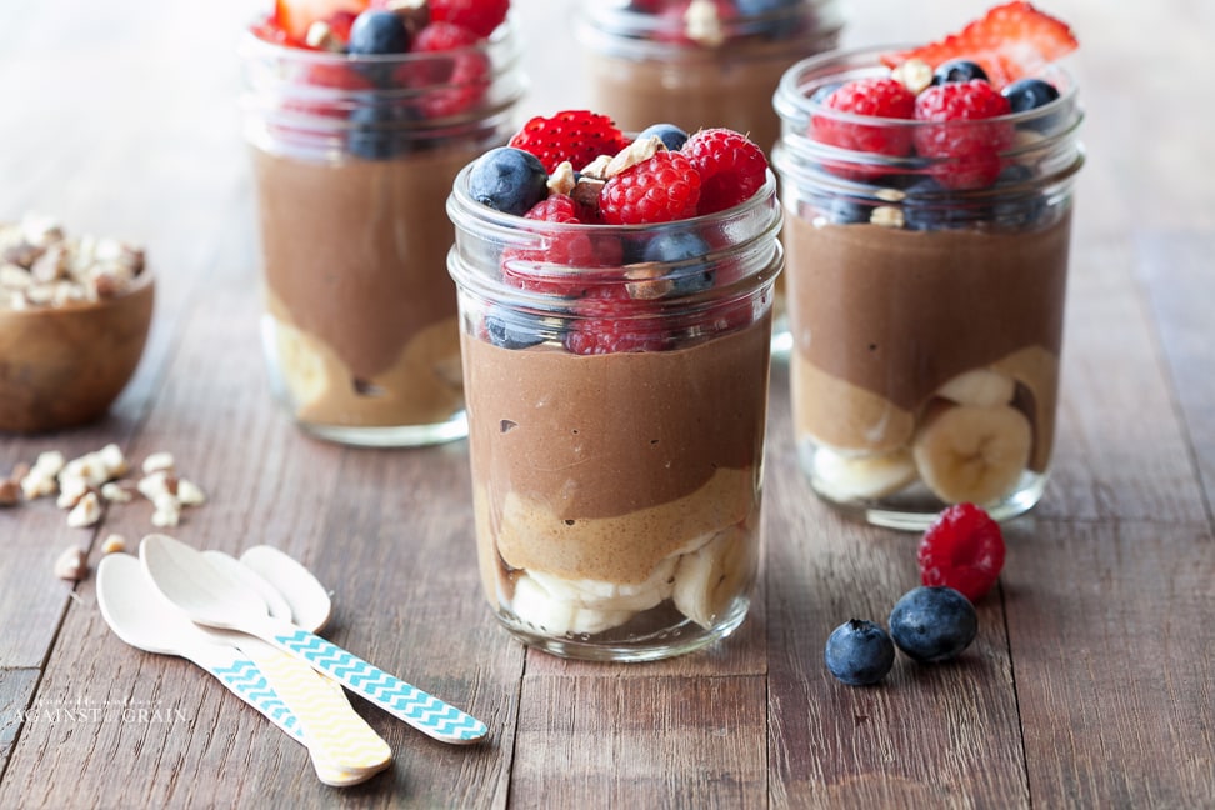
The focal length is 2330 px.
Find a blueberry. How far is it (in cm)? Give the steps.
Position in the image: (933, 624)
Edges: (890, 625), (978, 623)
Size in the image = sqrt((978 - 890)^2 + (625 - 623)^2) = 88 px
Physical size ≈ 1.9 cm
Distance = focal length * physical size / size in the image = 2330 * 1.9 / 88 = 50.3 cm
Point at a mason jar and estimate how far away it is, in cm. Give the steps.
Position in the image: (616, 421)
Edges: (613, 226), (620, 658)
Size in the image = sqrt((620 - 613)^2 + (658 - 226)^2) = 432 px
Physical size ≈ 9.1 cm
Distance = focal length * physical size / size in the image = 2330 * 9.1 / 432 = 49.1 cm
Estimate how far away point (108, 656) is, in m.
0.51
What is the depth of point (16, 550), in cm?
55.9
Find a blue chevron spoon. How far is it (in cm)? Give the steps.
Position in the image: (294, 640)
Edges: (139, 550), (476, 740)
Size in the image = sqrt((476 - 139)^2 + (740 - 550)^2) = 387 px
Physical size ≈ 8.5 cm
Distance = focal length * physical size / size in the image = 2330 * 8.5 / 387 = 51.2 cm
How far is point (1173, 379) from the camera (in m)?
0.63
